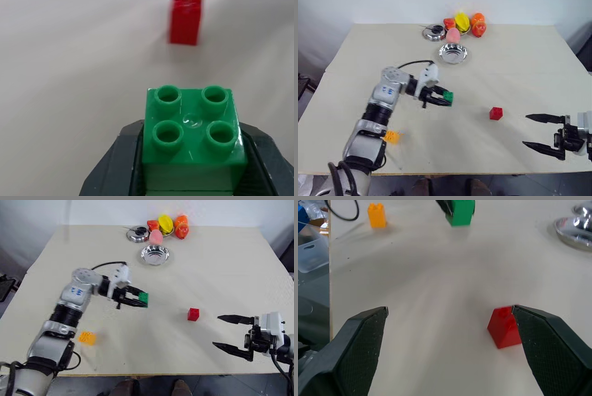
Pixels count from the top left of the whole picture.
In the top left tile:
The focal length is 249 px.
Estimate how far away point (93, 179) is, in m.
0.06
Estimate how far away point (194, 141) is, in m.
0.08
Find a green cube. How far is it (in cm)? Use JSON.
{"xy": [187, 140], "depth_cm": 7.7}
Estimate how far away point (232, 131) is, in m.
0.07
